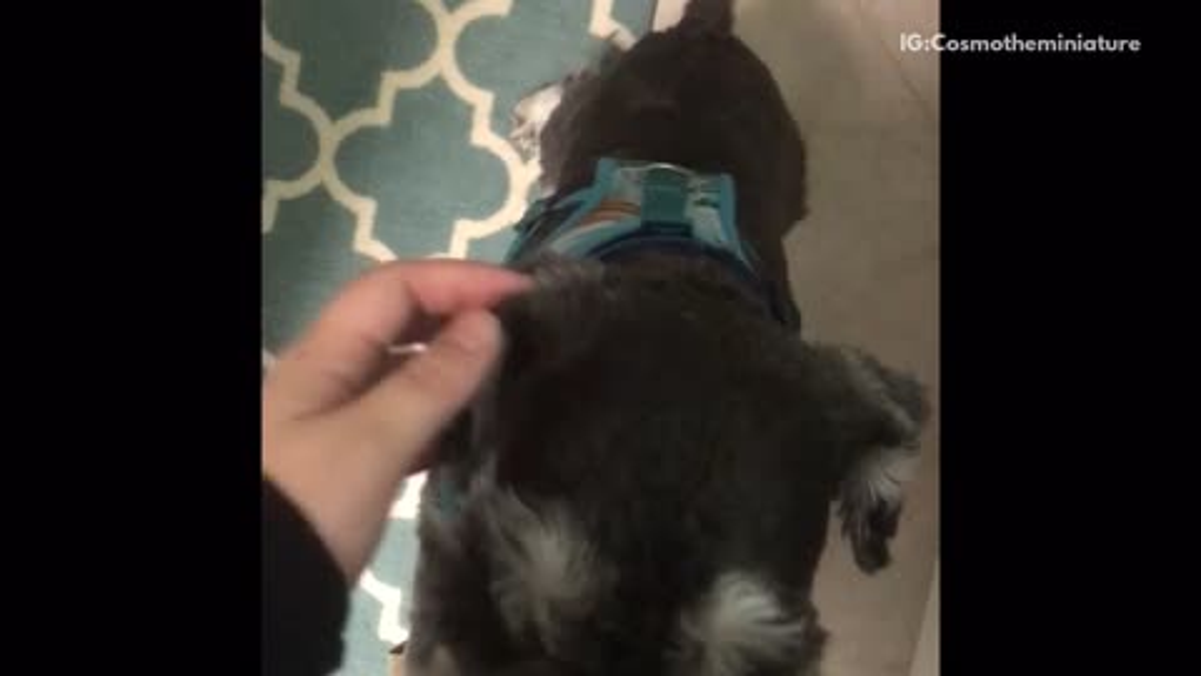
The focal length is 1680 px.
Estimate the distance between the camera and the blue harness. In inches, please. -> 39.8 inches
